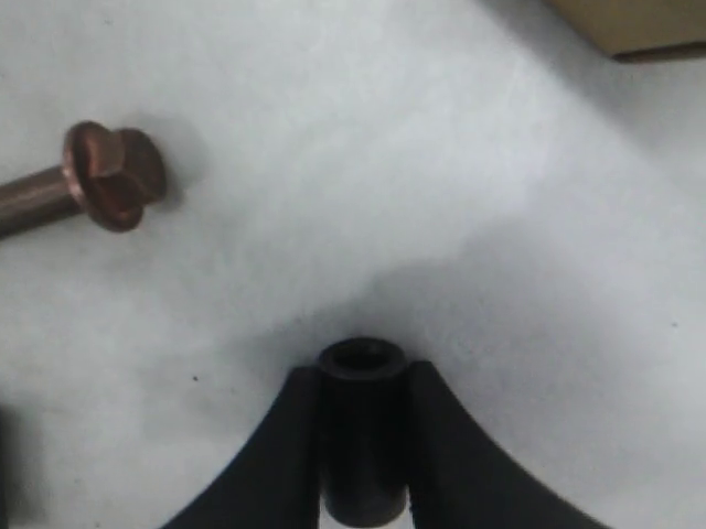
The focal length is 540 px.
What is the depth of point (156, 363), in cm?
11.2
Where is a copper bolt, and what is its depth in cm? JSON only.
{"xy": [110, 176], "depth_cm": 9.4}
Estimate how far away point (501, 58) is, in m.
0.098
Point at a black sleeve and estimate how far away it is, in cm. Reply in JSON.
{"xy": [361, 430], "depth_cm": 10.0}
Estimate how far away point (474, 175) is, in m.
0.104
